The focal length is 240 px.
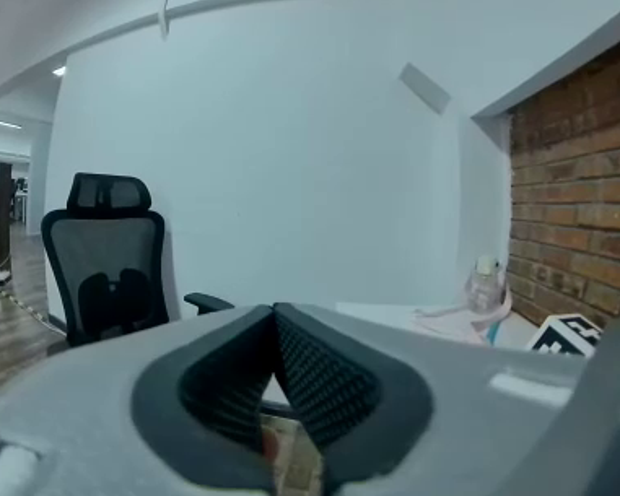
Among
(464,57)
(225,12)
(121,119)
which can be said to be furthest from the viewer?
(121,119)

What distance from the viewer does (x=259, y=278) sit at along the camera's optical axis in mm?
1052

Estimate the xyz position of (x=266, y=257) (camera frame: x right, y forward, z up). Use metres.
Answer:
(-0.182, 1.033, -0.044)

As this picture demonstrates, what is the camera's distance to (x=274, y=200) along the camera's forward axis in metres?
0.99

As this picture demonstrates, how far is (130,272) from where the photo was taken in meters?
0.88

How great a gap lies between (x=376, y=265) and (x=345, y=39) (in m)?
0.97

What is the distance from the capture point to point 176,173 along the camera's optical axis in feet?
3.30

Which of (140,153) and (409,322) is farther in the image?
(140,153)

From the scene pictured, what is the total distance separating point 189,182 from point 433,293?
1.14 m

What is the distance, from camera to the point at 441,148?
2.847 feet

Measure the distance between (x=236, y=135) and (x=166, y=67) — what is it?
60.0cm

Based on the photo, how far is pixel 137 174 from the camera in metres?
1.03

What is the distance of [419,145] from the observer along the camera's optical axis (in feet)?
2.94

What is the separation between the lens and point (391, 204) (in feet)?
3.10

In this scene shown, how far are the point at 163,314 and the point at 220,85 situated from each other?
3.640 feet

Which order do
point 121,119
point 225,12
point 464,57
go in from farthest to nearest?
point 121,119
point 225,12
point 464,57

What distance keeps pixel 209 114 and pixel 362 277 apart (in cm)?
97.5

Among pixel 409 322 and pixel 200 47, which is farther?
pixel 200 47

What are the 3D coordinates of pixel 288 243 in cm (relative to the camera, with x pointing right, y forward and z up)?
(-8.6, 101.1, 1.9)

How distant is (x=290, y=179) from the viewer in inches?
37.97

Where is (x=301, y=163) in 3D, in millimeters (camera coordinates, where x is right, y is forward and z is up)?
(-28, 948, 338)

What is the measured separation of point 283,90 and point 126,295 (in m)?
1.10

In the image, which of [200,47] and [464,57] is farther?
[200,47]
